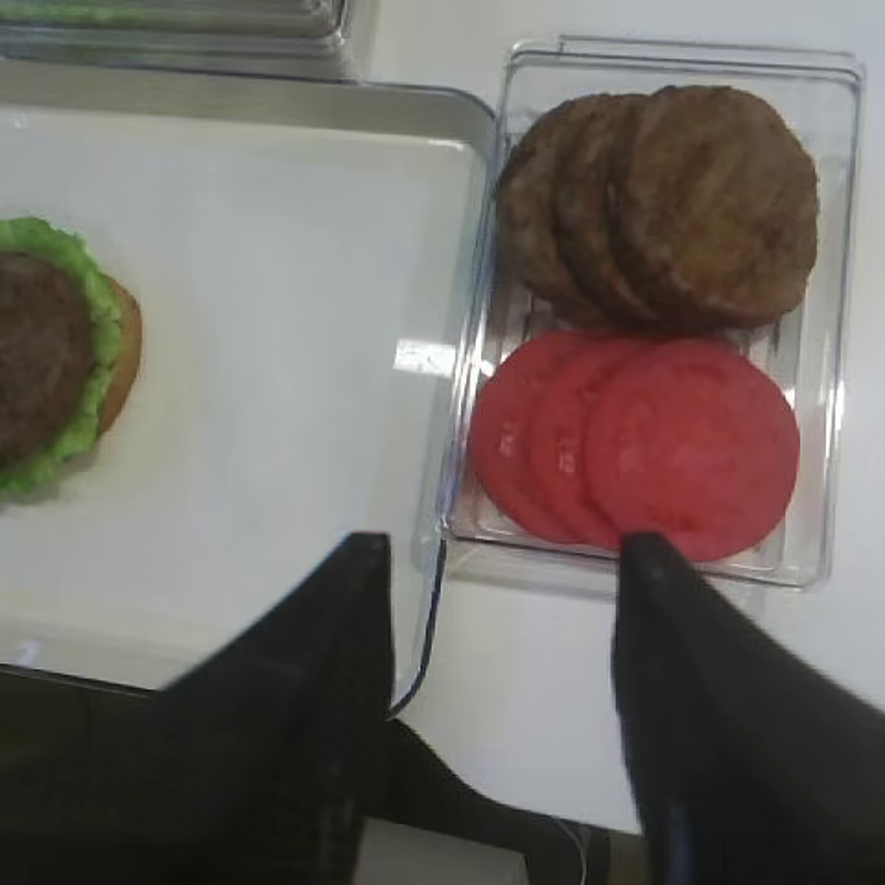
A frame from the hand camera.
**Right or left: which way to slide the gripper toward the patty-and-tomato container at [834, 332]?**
right

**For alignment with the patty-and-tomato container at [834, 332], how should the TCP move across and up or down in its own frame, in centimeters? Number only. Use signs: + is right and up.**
[12.9, -2.5]

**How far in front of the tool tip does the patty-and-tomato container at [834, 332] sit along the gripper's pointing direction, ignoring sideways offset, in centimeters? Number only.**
23.8

